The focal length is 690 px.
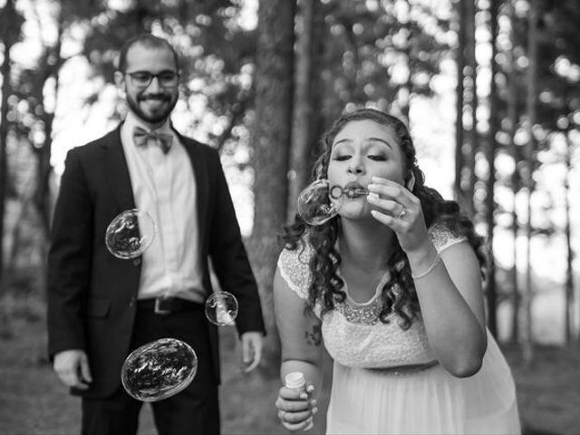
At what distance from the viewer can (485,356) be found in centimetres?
281

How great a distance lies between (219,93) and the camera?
18641 mm

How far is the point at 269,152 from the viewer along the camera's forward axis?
769 cm

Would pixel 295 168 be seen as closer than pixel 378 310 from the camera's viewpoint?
No

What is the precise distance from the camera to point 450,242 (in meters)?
2.51

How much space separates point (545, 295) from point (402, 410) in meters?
41.8

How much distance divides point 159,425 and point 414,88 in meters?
16.2

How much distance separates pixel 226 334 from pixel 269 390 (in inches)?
237

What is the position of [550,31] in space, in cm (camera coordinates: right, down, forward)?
(625, -447, 1647)

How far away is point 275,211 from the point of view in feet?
25.0

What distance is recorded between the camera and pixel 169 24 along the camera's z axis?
14.7m

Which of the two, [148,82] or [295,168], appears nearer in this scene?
[148,82]

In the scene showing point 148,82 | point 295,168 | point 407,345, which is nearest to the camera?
point 407,345

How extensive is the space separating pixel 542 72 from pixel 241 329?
648 inches

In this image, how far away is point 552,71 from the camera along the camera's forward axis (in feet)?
58.8

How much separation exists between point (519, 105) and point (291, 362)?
63.9 feet

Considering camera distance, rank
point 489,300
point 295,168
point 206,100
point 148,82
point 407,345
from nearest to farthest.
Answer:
point 407,345 → point 148,82 → point 295,168 → point 489,300 → point 206,100

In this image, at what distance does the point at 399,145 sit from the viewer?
2.49m

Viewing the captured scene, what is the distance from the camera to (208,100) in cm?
1912

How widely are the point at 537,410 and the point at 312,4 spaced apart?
706cm

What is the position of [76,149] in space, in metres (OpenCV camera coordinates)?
(-1.06, -0.33, 3.40)

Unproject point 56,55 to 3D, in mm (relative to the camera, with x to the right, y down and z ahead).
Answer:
(-5196, -3602, 15281)

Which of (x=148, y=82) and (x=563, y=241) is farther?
(x=563, y=241)
